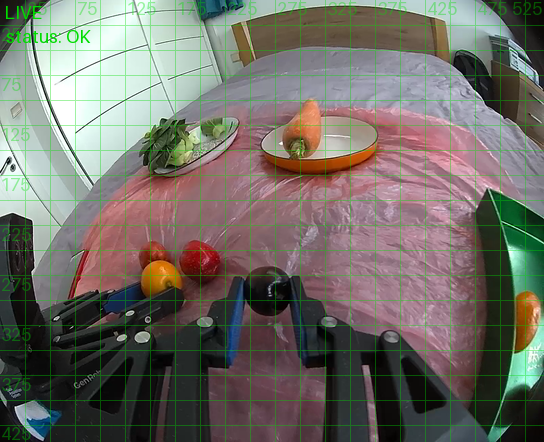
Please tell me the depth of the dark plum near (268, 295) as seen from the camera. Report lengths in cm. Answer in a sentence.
It's about 10.9 centimetres away.
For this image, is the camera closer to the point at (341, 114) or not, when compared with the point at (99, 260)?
no
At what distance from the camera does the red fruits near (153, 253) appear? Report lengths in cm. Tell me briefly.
Close to 18.5 centimetres.
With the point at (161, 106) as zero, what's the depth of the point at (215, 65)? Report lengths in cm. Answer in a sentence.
It's 33.7 centimetres farther away.
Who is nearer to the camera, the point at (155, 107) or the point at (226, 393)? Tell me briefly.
Should be the point at (226, 393).
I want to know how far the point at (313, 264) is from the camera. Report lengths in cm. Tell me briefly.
Looks like 14.5 centimetres.
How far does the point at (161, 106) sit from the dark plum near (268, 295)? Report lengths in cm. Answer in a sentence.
My estimate is 133.6 centimetres.
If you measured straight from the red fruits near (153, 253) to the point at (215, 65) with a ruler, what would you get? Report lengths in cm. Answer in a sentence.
My estimate is 183.0 centimetres.
